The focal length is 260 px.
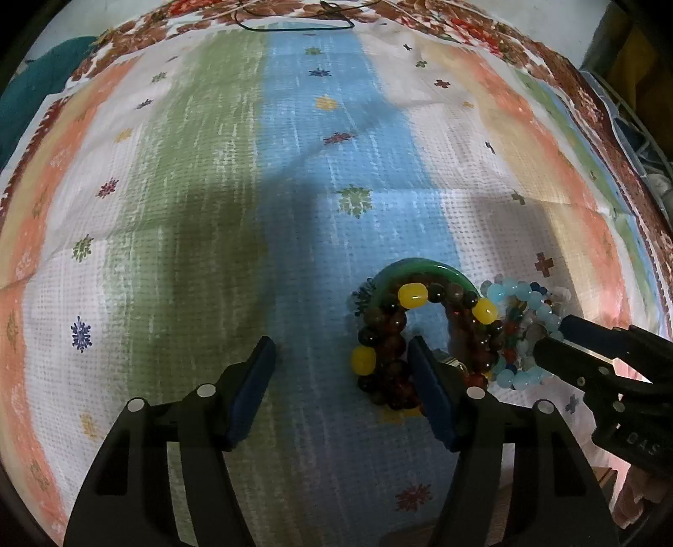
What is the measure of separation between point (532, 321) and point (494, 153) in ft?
0.497

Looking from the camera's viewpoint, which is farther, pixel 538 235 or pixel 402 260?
pixel 538 235

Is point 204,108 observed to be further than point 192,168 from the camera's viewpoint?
Yes

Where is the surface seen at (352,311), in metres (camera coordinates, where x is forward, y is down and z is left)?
(0.130, 0.017, -0.006)

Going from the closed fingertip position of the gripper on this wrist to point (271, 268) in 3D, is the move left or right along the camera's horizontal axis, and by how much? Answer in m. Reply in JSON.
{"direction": "left", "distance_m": 0.036}

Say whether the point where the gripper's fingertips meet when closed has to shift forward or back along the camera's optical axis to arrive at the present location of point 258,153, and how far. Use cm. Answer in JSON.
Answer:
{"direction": "forward", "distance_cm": 2.5}

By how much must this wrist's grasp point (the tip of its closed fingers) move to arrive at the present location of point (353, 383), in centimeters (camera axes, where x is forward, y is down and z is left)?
(-1.2, 1.7, -0.6)

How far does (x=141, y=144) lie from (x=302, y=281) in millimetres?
186

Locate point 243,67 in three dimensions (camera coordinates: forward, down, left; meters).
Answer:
(0.192, -0.223, 0.103)

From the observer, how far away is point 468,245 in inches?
5.91

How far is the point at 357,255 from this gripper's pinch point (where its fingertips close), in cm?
4.8

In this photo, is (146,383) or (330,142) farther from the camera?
(330,142)

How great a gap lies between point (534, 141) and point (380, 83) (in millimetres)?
208

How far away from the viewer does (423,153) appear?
0.170 meters

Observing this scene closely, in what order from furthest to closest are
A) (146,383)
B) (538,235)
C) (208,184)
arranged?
(538,235) → (208,184) → (146,383)

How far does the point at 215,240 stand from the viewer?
13.1 centimetres

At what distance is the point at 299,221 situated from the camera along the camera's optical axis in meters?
0.141

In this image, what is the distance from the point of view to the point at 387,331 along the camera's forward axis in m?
0.114

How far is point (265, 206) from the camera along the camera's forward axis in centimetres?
14.2

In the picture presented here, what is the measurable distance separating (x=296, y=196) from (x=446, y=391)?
126 mm

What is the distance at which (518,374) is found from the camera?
122mm

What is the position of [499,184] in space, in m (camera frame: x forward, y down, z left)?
(0.173, -0.077, -0.129)

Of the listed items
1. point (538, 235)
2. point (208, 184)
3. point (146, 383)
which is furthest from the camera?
point (538, 235)

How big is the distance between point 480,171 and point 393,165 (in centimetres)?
7.7

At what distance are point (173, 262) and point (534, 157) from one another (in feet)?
1.131

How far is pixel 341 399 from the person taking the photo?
0.115 m

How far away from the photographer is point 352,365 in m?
0.119
